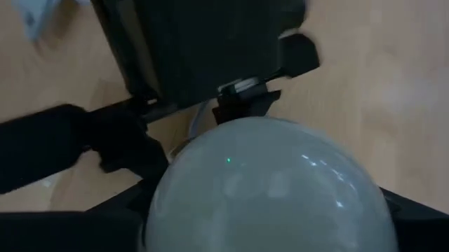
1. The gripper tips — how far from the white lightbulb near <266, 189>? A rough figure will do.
5cm.
